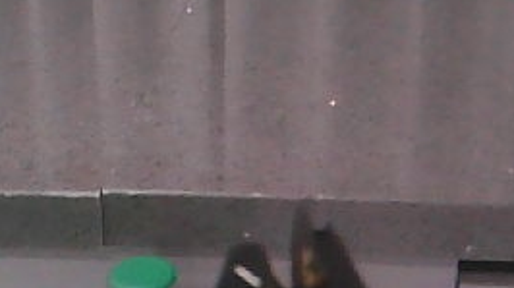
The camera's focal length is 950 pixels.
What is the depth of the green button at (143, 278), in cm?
53.9
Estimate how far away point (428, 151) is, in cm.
66.6
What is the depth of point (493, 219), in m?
0.591
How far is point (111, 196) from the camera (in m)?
0.591
